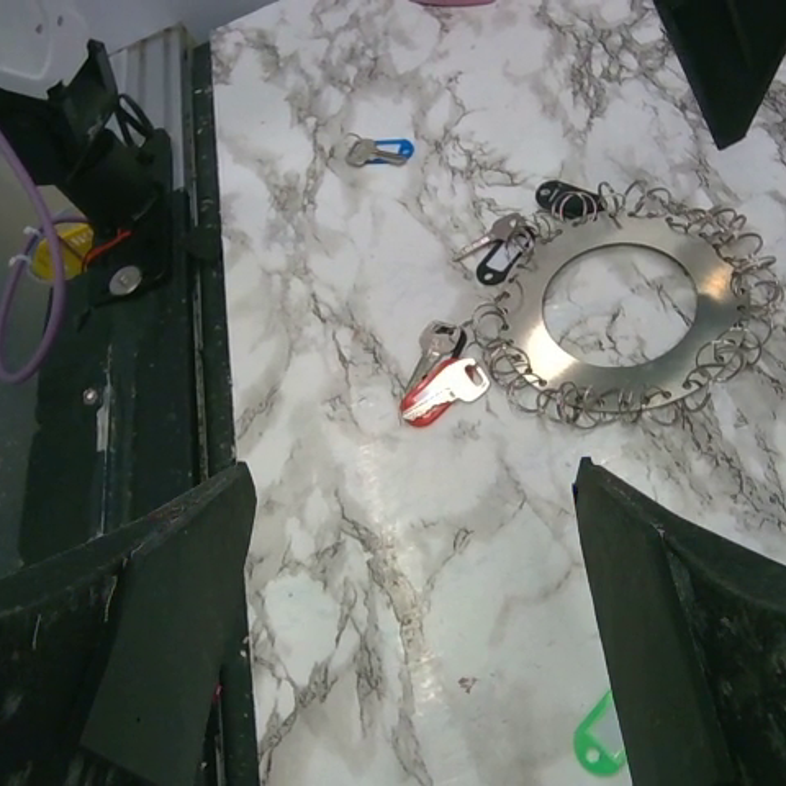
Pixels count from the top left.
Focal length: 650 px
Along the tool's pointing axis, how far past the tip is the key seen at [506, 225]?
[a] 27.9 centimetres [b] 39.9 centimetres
a
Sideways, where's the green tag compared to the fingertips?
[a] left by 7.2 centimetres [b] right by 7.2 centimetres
b
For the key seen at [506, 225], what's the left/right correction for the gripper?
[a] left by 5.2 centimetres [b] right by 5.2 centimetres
b
